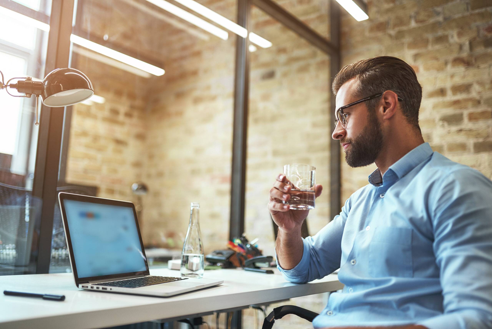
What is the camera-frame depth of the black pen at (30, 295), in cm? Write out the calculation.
Edge pixels: (3, 293), (64, 298)
Actual span across the view ~ 14.0 cm
Span in the image = sqrt((64 - 3)**2 + (298 - 293)**2) = 61 px
Focal length ~ 390 px
Depth = focal length * actual span / span in the image = 390 * 14.0 / 61 = 89.5 cm
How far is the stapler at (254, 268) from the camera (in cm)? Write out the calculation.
Edge pixels: (244, 269), (272, 270)
Actual span across the view ~ 13.4 cm
Span in the image = sqrt((272 - 244)**2 + (270 - 269)**2) = 28 px
Depth = focal length * actual span / span in the image = 390 * 13.4 / 28 = 186.6 cm
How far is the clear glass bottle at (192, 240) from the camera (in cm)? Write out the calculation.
Edge pixels: (192, 202), (192, 277)
Actual span across the view ~ 28.4 cm
Span in the image = 277 - 202 = 75 px
Depth = focal length * actual span / span in the image = 390 * 28.4 / 75 = 147.7 cm
